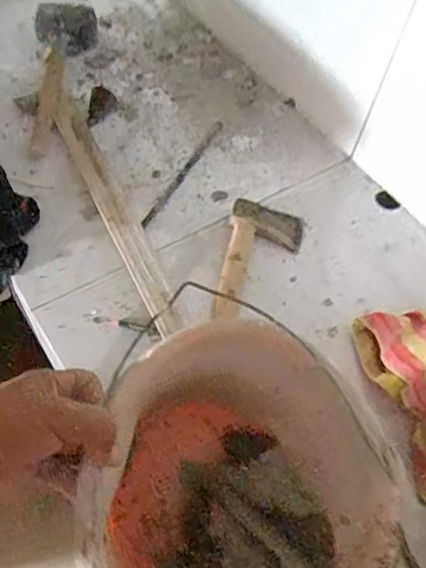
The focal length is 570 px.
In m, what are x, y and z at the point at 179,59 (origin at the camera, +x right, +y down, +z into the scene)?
(-0.058, -0.368, 0.970)

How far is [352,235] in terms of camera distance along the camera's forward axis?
0.789m

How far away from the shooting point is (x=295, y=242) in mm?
754

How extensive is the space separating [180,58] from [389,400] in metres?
0.647

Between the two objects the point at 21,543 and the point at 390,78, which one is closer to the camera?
the point at 390,78

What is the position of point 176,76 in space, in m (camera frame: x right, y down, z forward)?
(-0.061, -0.334, 0.950)

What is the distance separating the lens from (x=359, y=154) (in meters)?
0.857

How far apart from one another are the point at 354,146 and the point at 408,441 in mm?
443

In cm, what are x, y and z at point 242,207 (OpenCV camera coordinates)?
(3.7, -10.0, 77.6)

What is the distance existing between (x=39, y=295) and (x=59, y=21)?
50.3 centimetres

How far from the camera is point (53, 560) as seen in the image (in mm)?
1257

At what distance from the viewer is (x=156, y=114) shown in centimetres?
90.1

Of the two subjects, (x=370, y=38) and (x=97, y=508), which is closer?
(x=97, y=508)

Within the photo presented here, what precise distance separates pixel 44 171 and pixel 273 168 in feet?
1.060

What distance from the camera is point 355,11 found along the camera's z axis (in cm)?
122.7

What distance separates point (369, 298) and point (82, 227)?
0.373 m

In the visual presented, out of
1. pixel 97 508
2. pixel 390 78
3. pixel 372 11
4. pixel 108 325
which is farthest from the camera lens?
pixel 372 11

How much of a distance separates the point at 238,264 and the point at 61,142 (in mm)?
328

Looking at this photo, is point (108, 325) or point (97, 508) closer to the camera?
point (97, 508)

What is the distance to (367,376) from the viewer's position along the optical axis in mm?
655

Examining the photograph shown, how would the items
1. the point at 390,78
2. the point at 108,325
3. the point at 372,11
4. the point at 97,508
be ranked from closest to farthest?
the point at 97,508 < the point at 108,325 < the point at 390,78 < the point at 372,11

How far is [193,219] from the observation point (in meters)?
0.777

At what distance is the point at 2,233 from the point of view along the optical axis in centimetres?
71.5
